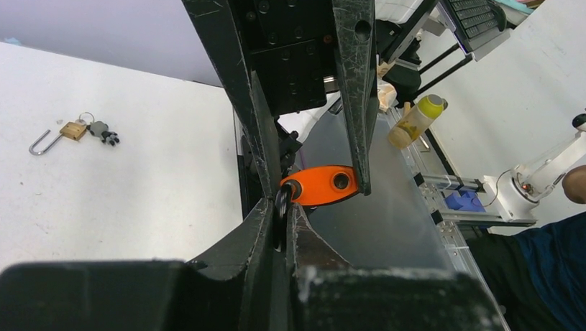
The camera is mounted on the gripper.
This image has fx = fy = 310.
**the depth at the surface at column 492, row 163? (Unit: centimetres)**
roughly 223.7 centimetres

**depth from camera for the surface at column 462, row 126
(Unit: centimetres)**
roughly 247.6 centimetres

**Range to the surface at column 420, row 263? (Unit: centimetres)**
roughly 69.8 centimetres

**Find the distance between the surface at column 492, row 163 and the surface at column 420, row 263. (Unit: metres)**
roughly 1.937 metres

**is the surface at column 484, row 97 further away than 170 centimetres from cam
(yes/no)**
yes

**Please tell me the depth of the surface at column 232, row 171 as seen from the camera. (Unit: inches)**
roughly 24.8 inches

